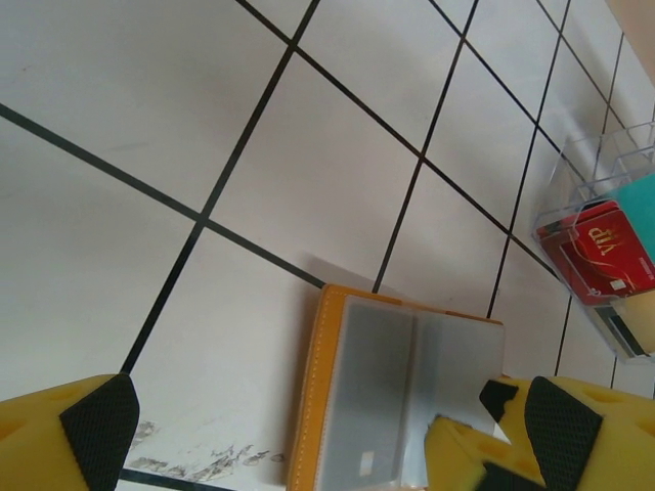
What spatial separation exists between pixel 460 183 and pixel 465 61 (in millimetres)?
86

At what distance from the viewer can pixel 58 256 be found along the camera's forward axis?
14.2 centimetres

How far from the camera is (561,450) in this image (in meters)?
0.08

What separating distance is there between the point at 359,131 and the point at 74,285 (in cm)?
15.4

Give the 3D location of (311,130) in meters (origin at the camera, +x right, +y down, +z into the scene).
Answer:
(-0.007, -0.059, 0.203)

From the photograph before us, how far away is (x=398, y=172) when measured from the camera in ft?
0.77

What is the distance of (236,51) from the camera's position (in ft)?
0.60

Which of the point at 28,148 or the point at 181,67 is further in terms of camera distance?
the point at 181,67

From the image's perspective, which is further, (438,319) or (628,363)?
(628,363)

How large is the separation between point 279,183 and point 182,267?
0.06 metres

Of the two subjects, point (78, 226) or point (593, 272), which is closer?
point (78, 226)

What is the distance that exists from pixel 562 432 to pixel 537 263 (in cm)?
26.0

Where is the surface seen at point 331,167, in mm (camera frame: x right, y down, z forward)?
(3, -42, 209)

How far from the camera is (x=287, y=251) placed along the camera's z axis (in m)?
0.19

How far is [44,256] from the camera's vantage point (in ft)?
0.46

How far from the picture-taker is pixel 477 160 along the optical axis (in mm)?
277

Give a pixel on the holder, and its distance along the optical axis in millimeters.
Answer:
(399, 400), 212 millimeters

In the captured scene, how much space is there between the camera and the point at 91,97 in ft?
0.49
